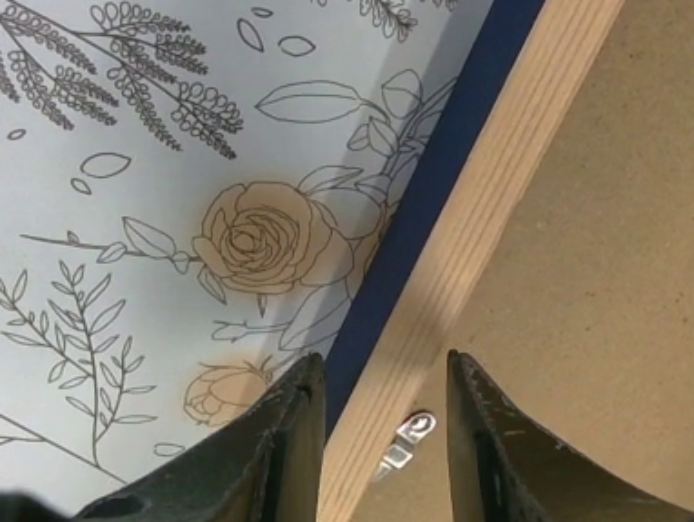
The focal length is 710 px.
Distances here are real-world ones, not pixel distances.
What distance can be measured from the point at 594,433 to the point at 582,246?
6.2 cm

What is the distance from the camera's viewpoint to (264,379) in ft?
0.550

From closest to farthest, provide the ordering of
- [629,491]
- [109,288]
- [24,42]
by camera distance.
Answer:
[629,491] → [24,42] → [109,288]

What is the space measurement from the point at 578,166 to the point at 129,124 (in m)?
0.092

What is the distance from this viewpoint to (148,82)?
0.434 feet

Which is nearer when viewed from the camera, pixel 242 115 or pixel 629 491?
pixel 629 491

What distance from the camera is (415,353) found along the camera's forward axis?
153 millimetres

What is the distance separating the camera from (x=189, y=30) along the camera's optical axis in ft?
0.426

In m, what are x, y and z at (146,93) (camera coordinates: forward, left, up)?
(0.133, 0.036, 0.030)

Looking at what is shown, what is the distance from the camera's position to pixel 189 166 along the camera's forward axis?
0.462 feet

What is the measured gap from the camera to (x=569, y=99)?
13.3 centimetres

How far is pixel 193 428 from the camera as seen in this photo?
6.64 inches

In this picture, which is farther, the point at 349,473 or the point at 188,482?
the point at 349,473

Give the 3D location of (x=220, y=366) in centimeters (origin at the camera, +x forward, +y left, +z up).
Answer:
(16.3, 2.8, -2.4)

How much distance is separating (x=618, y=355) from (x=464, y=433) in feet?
0.296

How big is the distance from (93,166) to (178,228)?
0.78 inches

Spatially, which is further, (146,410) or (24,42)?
(146,410)

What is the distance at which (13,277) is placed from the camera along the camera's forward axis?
0.142 metres

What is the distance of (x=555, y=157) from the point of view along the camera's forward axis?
149 mm

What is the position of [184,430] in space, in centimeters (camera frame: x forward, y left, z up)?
(16.8, 3.8, -4.0)

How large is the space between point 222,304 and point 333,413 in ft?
0.114

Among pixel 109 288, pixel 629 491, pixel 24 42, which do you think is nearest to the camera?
pixel 629 491

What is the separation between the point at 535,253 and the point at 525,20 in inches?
2.08
